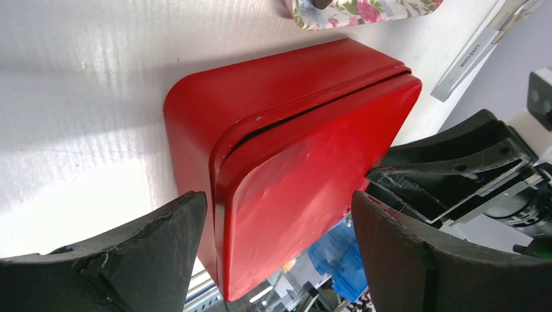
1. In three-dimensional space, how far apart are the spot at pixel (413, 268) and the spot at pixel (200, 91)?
12.6 centimeters
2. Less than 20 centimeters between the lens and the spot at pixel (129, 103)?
yes
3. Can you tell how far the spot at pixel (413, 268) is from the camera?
7.9 centimeters
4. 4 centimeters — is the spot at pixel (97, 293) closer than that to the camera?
no
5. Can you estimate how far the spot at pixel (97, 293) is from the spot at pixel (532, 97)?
32.6 centimeters
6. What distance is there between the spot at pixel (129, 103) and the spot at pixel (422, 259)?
14.9 centimeters
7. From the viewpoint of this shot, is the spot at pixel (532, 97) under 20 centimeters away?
no
